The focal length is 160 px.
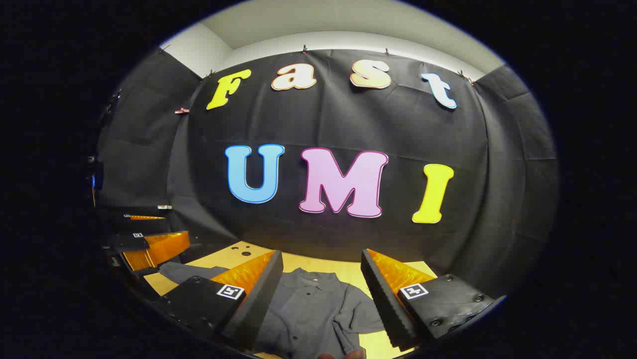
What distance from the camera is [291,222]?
2.409 feet

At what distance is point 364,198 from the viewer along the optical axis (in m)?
0.647

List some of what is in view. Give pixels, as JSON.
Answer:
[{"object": "dark grey short-sleeved collared shirt", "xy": [311, 309]}]

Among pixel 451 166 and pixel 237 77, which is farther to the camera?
pixel 237 77

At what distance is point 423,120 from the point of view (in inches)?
22.83

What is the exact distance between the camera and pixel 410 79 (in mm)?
565

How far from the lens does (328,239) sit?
0.727 m

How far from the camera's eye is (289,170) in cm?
68.5

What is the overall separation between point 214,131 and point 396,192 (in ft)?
3.140

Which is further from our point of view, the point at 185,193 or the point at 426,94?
the point at 185,193

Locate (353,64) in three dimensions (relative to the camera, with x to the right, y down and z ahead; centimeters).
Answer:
(18.3, -72.1, 61.3)

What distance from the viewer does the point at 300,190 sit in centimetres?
69.0

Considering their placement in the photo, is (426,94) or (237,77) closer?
(426,94)

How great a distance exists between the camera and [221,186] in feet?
2.392

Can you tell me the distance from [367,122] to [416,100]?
31.5 cm

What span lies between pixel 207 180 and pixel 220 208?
18.8 cm

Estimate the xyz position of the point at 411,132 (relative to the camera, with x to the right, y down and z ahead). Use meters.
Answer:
(0.408, -0.257, 0.595)

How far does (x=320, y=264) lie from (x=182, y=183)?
0.945 meters
